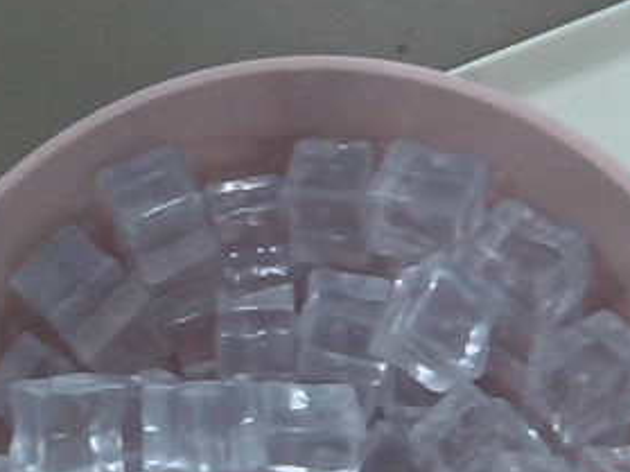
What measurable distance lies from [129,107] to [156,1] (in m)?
0.127

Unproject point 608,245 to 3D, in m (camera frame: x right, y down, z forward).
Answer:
(0.065, 0.002, 0.233)

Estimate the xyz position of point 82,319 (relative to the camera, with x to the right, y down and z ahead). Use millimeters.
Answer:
(-57, 21, 254)

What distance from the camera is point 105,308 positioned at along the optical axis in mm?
255

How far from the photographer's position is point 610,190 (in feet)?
0.706

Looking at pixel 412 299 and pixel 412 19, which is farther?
pixel 412 19

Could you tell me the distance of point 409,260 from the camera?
0.824ft

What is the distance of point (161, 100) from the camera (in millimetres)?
234

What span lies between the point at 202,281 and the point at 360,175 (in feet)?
0.156

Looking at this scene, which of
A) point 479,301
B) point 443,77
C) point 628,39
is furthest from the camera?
point 628,39

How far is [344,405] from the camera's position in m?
0.252

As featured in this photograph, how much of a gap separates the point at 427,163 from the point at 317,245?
0.034 m

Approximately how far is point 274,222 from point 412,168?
38 millimetres

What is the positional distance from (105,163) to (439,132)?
0.256ft

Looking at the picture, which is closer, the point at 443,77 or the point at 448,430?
the point at 443,77

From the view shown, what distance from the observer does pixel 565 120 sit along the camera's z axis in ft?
1.039

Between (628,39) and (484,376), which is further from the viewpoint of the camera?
(628,39)

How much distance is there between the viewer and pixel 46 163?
235 millimetres

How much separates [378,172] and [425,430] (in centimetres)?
6.3

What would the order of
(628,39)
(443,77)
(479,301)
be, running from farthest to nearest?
1. (628,39)
2. (479,301)
3. (443,77)

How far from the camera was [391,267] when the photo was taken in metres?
0.254

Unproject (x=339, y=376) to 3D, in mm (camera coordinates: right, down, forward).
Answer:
(6, 34, 255)

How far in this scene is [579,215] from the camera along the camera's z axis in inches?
9.26
